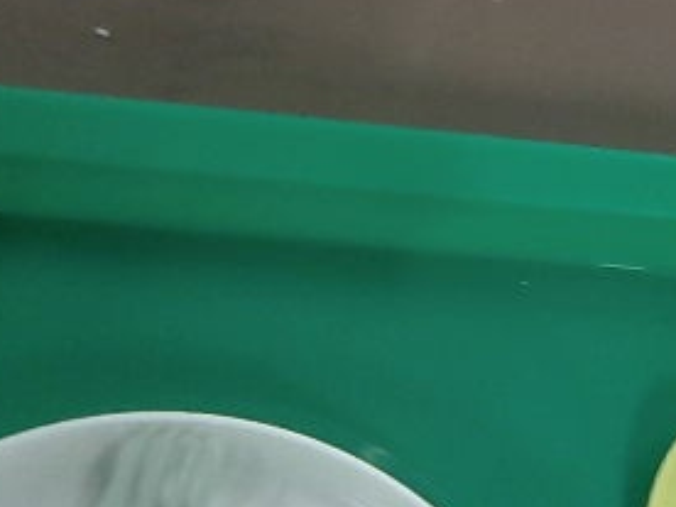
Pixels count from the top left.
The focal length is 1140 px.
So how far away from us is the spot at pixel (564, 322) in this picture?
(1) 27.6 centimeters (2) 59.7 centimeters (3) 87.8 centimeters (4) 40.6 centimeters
1
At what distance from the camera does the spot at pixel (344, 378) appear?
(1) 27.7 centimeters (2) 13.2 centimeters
1
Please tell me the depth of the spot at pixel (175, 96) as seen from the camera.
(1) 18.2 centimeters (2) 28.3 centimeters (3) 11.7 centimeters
2
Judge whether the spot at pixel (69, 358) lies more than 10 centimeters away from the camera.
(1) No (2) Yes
2
